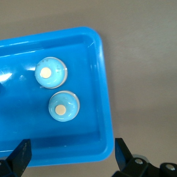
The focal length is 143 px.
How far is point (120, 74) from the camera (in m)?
0.295
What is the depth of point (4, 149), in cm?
33.0
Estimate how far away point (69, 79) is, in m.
0.302
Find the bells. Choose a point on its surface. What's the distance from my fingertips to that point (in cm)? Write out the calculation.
Where the fingertips would meet: pixel (72, 141), depth ≈ 16.4 cm
Bells: pixel (50, 73), depth ≈ 26.4 cm
Ahead = object depth − fingertip depth = 26.4 − 16.4 = 10.0 cm
Right of the fingertips ≈ -4.8 cm
Down from the fingertips ≈ -8.9 cm
Straight-line distance = √(ahead² + right² + down²) = √(10.0² + (-4.8)² + (-8.9)²) = 14.2 cm
